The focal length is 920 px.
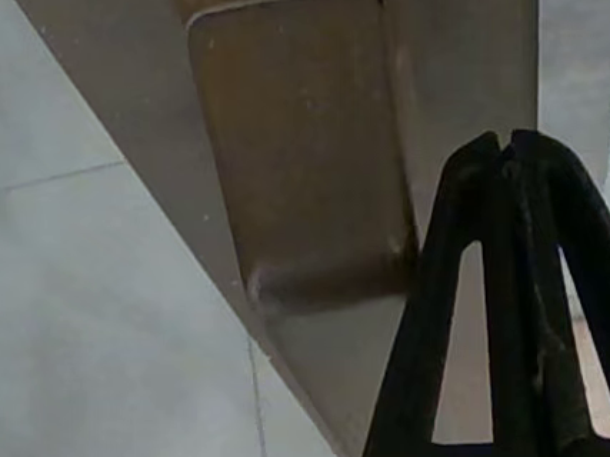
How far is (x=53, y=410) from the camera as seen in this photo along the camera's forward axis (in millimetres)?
1279

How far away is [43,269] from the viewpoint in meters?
1.39

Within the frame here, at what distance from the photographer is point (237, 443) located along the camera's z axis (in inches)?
47.42

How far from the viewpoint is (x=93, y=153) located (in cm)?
146.8

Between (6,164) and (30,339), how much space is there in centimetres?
30.8

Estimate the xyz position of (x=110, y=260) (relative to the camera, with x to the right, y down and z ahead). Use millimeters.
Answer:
(-274, 45, 1371)

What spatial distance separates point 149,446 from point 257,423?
0.14 m

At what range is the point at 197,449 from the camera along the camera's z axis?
1215mm

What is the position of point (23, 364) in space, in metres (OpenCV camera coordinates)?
(-0.377, 0.184, 1.318)

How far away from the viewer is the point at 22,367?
131.6 cm

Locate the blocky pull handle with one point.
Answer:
[286, 107]

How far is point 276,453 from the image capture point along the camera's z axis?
1190mm

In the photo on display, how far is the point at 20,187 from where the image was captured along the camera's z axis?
1.47 meters
